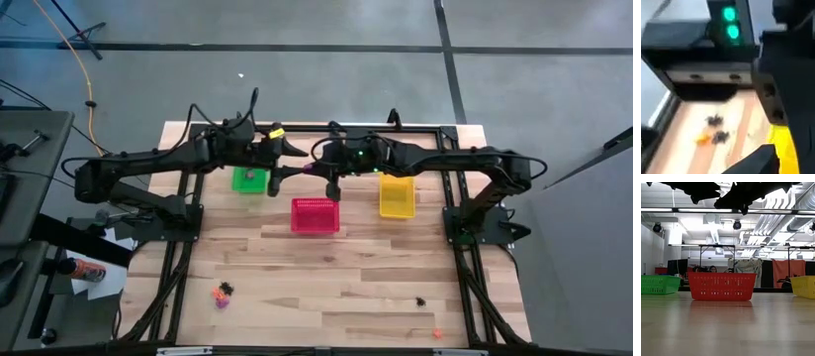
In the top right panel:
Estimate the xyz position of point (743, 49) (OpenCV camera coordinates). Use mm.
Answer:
(9, -18, 175)

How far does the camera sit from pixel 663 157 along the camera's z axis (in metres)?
0.578

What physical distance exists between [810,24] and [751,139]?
42.9 cm

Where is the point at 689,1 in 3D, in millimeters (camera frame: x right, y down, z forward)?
(-355, -843, 3643)

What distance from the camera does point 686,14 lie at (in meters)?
3.351

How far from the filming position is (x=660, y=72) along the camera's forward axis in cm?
18.0

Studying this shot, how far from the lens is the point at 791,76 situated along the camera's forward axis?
14.1 centimetres

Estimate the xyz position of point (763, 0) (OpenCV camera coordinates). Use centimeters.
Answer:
(16.4, -39.4, 160.1)

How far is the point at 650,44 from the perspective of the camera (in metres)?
0.161

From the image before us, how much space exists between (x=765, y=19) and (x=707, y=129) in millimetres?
1133

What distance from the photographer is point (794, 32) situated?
0.499 ft

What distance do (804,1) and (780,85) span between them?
41 millimetres

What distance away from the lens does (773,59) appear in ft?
0.470

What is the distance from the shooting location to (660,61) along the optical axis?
179 millimetres

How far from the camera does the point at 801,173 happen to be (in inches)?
5.18

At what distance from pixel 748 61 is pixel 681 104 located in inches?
20.78
